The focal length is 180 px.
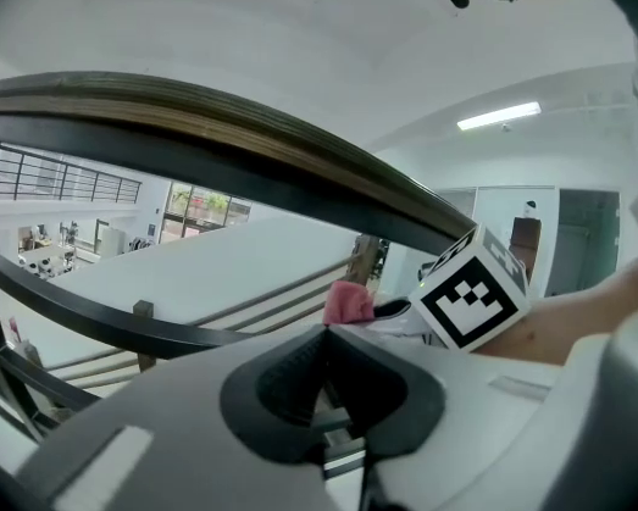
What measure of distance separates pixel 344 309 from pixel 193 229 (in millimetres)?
7175

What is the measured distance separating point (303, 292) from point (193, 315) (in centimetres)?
97.2

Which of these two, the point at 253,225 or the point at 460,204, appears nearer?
the point at 253,225

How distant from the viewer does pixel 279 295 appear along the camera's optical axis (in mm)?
1591

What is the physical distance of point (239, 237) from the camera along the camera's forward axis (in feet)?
4.594

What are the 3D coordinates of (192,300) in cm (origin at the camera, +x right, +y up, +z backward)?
(-103.8, -38.5, -134.6)

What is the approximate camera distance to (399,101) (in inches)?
54.23

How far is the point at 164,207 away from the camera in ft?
16.746

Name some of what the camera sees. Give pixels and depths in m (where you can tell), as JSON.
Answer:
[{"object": "handrail", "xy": [243, 145]}, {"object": "cloth", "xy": [347, 304], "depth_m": 0.221}]

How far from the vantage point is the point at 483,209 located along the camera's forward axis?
2.102 m

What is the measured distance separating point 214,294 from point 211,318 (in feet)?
0.692

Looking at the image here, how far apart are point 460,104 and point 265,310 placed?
7.271 feet

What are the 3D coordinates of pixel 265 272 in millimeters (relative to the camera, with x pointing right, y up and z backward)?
(-449, -146, -1519)

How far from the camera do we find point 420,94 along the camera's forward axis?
1.137 m

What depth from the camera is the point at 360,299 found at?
220mm

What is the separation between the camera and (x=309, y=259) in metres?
1.637

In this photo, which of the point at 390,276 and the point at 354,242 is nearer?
the point at 354,242

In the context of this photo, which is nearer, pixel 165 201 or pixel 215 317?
pixel 215 317
